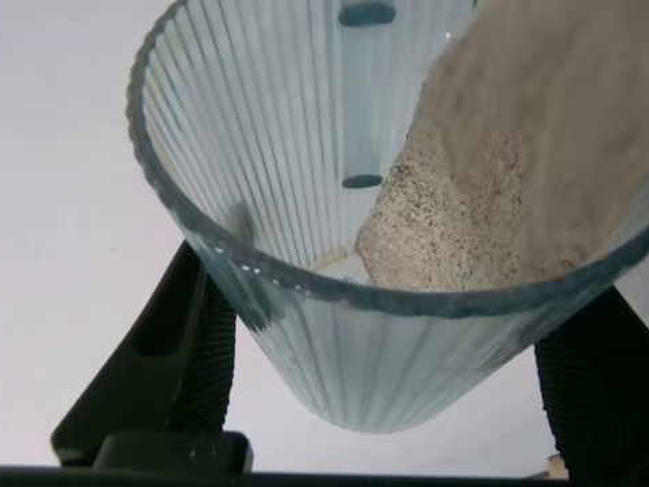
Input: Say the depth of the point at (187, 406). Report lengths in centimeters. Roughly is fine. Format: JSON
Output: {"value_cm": 8}
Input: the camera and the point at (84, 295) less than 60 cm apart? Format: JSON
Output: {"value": true}
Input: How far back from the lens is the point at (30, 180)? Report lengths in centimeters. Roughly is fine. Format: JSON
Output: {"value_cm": 30}
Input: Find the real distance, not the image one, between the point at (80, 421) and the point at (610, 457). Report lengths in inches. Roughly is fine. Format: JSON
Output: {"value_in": 3}
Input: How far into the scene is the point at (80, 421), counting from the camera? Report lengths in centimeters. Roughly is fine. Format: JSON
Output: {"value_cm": 7}
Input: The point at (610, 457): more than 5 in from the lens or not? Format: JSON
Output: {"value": false}
